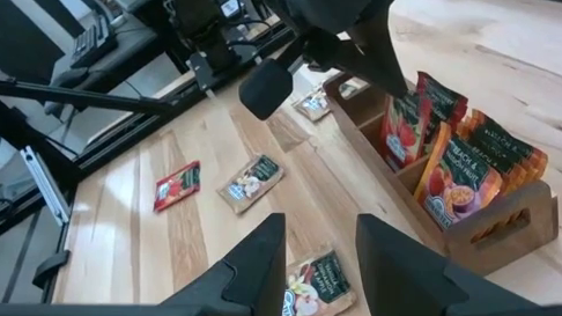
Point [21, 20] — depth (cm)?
365.5 centimeters
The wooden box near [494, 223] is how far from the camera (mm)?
228 millimeters
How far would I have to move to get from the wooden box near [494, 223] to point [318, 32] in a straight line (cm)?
17.1 centimeters
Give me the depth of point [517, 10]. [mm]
447 millimeters
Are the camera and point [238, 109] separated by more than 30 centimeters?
yes
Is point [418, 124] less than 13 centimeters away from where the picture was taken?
no
